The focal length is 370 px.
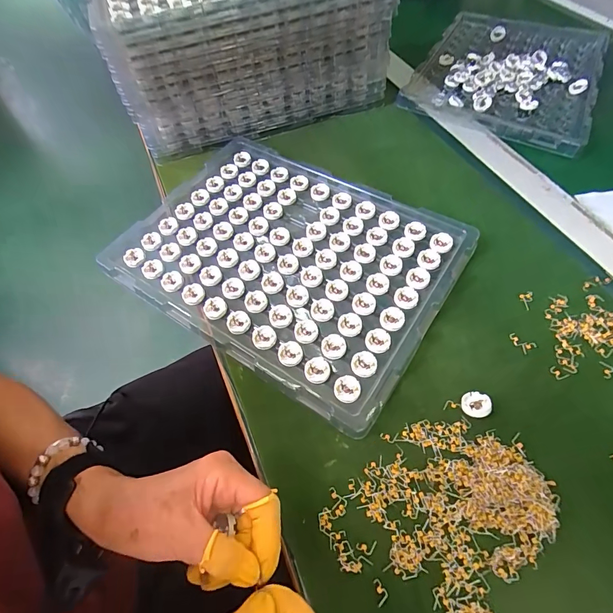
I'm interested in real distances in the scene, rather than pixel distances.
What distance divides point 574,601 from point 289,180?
18.29 inches

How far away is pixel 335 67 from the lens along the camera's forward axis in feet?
1.592

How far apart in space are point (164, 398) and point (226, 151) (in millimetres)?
343

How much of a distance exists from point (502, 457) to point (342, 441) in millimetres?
125

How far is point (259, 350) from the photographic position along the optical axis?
0.353 metres

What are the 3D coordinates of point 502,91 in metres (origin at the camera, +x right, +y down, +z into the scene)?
(0.296, -0.326, 0.556)

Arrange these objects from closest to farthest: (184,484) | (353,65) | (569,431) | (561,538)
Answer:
1. (184,484)
2. (561,538)
3. (569,431)
4. (353,65)

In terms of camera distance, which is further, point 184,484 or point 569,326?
point 569,326

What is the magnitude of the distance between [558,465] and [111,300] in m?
1.466

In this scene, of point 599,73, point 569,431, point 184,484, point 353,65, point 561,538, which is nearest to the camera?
point 184,484

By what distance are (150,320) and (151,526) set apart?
130.1 centimetres

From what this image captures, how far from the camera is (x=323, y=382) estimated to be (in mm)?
332

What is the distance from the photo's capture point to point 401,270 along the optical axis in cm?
38.7

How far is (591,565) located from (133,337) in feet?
4.807

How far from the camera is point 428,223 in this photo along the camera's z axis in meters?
0.416

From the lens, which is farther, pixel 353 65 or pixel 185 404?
pixel 353 65

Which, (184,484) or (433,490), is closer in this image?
(184,484)

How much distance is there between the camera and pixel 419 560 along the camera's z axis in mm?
264

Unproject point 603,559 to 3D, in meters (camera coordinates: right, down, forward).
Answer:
(0.209, 0.178, 0.259)

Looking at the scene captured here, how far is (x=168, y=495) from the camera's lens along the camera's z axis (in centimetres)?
23.5

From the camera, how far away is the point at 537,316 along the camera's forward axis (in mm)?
357

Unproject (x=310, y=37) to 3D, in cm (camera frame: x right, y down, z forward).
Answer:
(0.5, -32.4, 44.3)

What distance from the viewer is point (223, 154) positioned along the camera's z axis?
0.517 metres
